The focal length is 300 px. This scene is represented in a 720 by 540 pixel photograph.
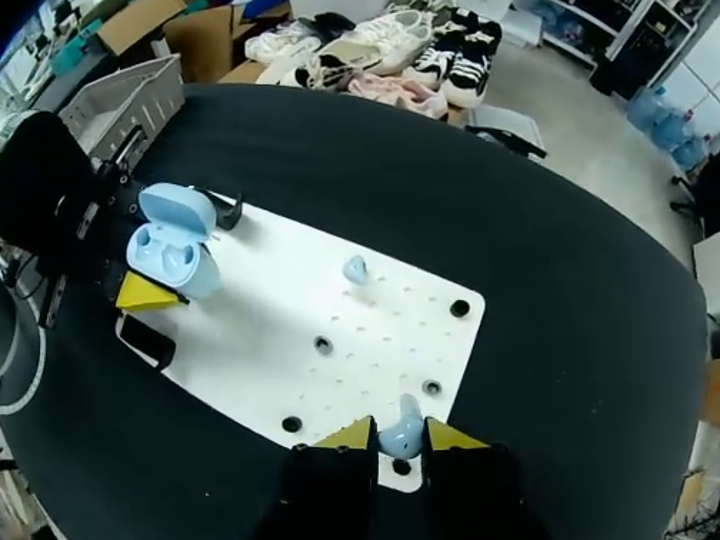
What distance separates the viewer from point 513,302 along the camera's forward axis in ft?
0.730

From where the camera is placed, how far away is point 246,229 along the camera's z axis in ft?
0.795

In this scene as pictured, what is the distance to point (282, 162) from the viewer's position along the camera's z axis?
27.6 cm

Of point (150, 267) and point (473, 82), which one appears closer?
point (150, 267)

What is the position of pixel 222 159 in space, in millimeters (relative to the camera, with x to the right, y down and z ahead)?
(-149, -120, 284)

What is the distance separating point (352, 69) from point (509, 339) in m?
0.663

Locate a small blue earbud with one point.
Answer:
(400,445)

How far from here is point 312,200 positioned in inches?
10.18

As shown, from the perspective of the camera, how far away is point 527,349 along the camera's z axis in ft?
0.683

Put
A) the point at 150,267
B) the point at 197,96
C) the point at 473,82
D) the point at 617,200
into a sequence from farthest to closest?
the point at 617,200
the point at 473,82
the point at 197,96
the point at 150,267

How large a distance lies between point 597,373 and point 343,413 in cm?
22.5

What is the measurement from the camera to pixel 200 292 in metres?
0.132

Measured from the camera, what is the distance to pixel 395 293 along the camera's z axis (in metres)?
0.218

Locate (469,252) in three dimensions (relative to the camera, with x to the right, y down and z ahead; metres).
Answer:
(0.090, -0.016, 0.239)

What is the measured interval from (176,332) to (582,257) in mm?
374

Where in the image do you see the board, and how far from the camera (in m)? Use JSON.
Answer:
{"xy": [295, 332], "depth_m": 0.210}

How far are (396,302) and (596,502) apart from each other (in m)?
0.276

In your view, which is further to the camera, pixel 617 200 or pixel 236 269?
pixel 617 200

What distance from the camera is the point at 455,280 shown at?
0.230m
